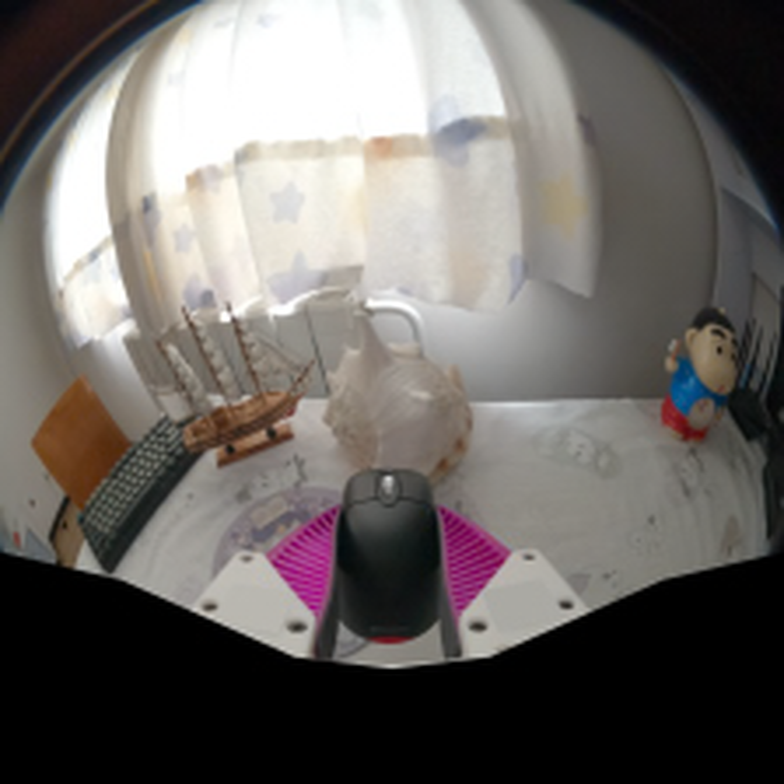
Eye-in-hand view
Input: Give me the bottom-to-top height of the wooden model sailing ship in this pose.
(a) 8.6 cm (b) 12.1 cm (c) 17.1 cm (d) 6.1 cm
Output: c
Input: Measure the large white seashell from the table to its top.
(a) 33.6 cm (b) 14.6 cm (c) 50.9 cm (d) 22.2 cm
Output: b
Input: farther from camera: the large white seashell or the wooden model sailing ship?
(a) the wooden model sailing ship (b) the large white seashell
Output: a
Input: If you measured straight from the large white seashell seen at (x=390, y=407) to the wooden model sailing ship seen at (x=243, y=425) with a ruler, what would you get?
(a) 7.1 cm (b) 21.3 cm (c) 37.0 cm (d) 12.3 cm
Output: b
